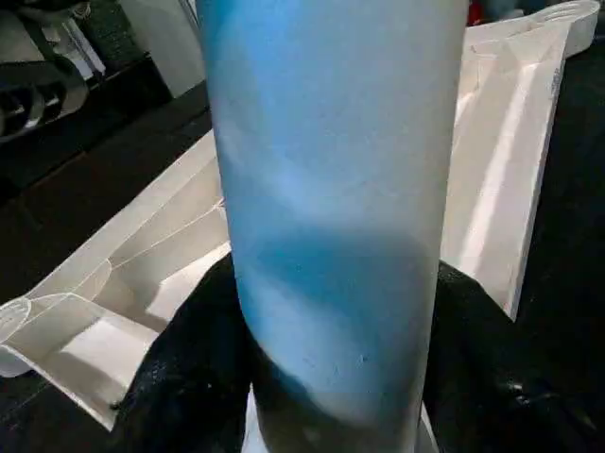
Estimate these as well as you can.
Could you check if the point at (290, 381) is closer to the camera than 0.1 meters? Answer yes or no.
yes

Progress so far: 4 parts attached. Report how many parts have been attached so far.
4 parts

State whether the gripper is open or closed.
Closed around the white cylinder

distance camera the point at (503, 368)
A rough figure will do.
approx. 0.06 meters

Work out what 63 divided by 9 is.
63 divided by 9 is 7.

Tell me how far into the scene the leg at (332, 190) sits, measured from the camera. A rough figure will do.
approx. 0.06 meters

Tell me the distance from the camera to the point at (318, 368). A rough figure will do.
approx. 0.07 meters

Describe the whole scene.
A smooth white cylinder with a bluish tint fills the middle of the view, with black gripper fingers on either side of it. Behind it, a white molded piece with raised walls and rounded corners rests on a dark surface. Some dark equipment is partly visible at the upper left.

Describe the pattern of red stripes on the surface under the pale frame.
The surface under the pale frame is plain and dark, with no red stripes.

